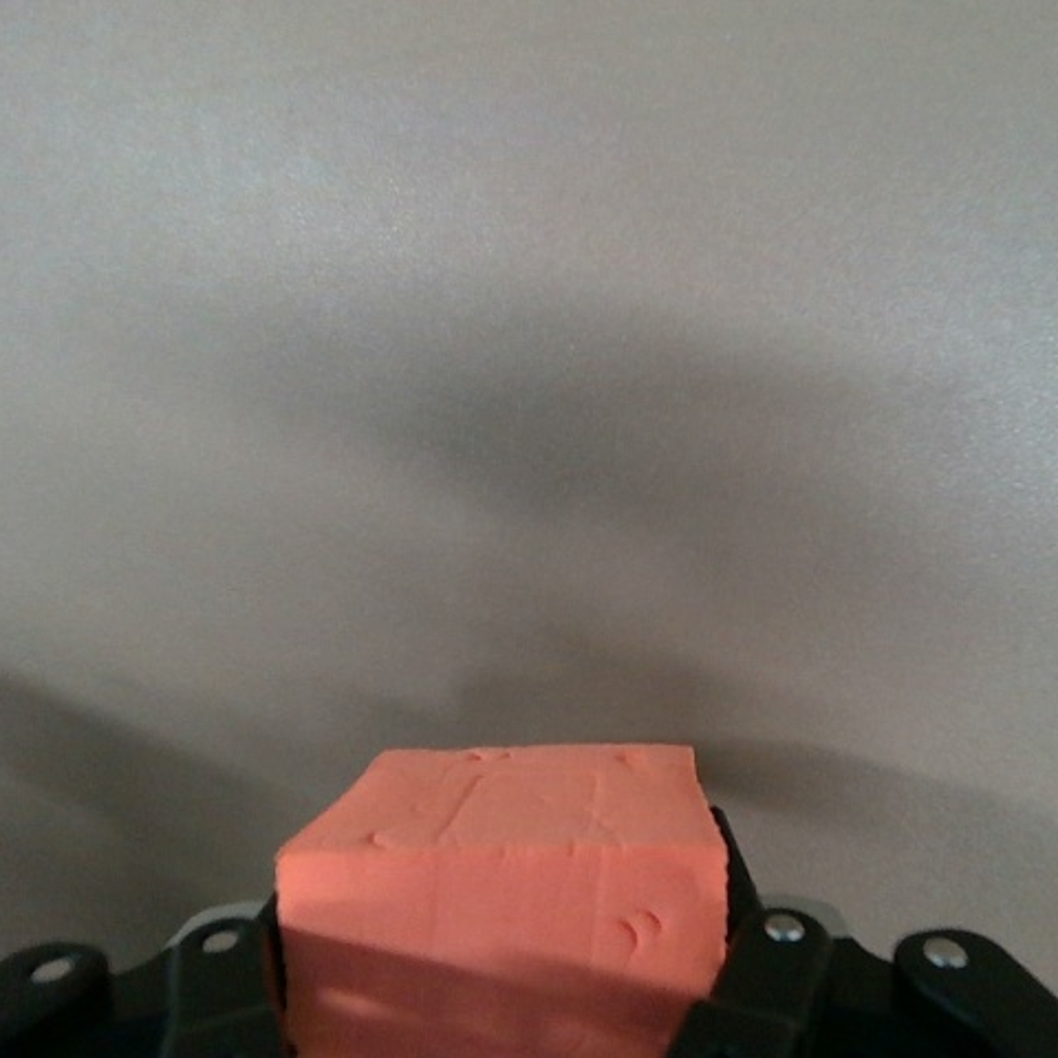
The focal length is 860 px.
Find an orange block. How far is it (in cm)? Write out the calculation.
Location: (488, 902)
Edges: (278, 901), (724, 901)
Size in the image = 724 - 278 = 446 px
Physical size ≈ 6.0 cm
Depth = focal length × physical size / size in the image = 860 × 6.0 / 446 = 11.6 cm
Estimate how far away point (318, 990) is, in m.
0.114
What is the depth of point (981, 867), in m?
0.187
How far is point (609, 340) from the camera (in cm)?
19.6
